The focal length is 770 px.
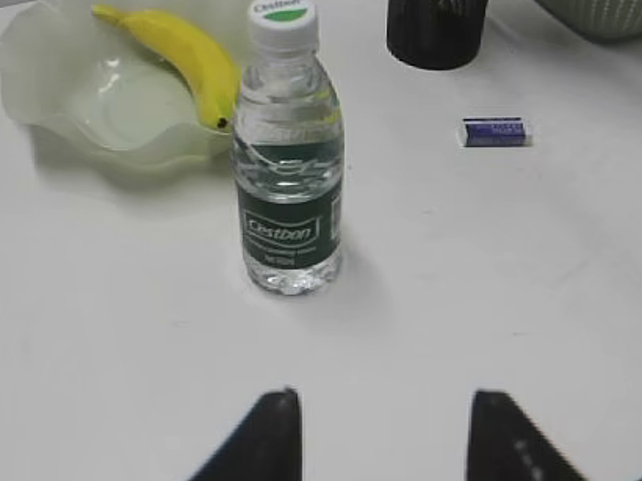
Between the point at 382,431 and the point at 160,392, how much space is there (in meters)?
0.12

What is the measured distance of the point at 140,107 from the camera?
56.6 cm

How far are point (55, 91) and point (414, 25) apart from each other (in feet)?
0.87

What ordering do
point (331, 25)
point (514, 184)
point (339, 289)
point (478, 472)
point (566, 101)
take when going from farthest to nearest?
1. point (331, 25)
2. point (566, 101)
3. point (514, 184)
4. point (339, 289)
5. point (478, 472)

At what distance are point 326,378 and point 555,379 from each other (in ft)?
0.41

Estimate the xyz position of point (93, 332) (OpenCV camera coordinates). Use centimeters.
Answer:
(-12.5, 5.1, 43.4)

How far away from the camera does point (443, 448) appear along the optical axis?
385mm

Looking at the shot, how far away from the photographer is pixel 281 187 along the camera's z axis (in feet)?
1.27

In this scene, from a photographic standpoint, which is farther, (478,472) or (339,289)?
(339,289)

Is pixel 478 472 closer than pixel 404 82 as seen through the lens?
Yes

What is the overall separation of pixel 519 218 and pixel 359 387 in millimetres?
165

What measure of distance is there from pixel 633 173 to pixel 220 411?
0.32 metres

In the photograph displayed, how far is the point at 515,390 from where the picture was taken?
407 millimetres

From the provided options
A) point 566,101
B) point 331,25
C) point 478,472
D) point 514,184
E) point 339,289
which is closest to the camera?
point 478,472

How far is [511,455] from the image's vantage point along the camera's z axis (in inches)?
3.69

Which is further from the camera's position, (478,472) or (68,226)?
(68,226)

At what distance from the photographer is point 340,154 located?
0.40 meters

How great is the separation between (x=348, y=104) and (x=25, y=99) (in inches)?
8.65

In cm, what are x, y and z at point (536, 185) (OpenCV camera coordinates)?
(14.6, -3.7, 51.5)

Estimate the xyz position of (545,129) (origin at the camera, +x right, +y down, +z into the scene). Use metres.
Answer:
(0.164, -0.081, 0.555)

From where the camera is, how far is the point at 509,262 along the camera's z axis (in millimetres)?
469

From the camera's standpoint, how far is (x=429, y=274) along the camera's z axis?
46.1cm

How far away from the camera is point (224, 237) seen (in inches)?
19.00
